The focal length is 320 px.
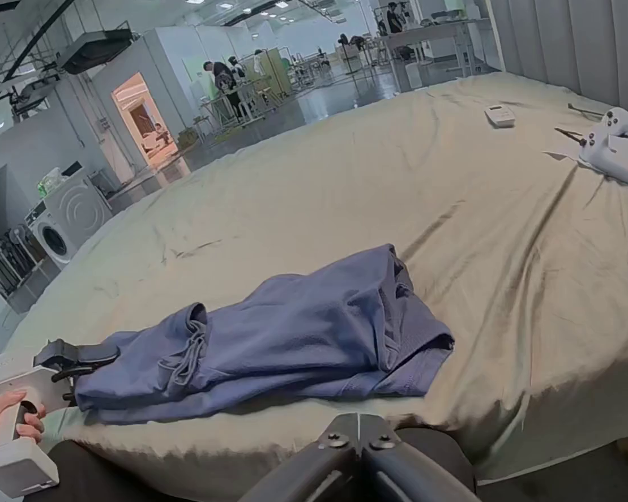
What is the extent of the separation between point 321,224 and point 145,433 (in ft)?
1.182

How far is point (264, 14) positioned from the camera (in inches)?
234.49

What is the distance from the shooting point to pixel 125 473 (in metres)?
0.308

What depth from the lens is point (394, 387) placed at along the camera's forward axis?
0.215 meters

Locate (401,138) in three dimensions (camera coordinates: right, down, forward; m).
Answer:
(0.184, -0.247, 0.656)

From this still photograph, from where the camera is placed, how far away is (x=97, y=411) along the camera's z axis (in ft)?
1.088

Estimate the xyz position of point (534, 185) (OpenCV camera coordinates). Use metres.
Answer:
(0.290, -0.095, 0.355)

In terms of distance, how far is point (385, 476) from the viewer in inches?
2.63

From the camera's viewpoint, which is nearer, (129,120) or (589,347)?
(589,347)

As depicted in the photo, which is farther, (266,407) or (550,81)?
(550,81)

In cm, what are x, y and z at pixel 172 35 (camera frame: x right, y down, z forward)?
(-332.2, -485.3, 584.8)

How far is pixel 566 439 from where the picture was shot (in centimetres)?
17.9

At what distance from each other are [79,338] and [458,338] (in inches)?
26.64

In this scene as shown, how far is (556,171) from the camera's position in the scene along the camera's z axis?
359 millimetres

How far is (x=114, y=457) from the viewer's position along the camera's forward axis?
0.957ft

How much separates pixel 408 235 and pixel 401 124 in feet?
1.589

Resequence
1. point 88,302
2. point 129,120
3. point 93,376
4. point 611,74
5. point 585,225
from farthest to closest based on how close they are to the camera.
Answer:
point 129,120 → point 88,302 → point 611,74 → point 93,376 → point 585,225

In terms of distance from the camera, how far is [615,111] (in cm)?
36.7

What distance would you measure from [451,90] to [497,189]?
719mm

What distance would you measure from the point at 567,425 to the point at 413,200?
1.122ft

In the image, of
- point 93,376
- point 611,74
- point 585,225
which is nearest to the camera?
point 585,225

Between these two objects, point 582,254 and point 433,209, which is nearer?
point 582,254

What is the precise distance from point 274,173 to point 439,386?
66.4 centimetres
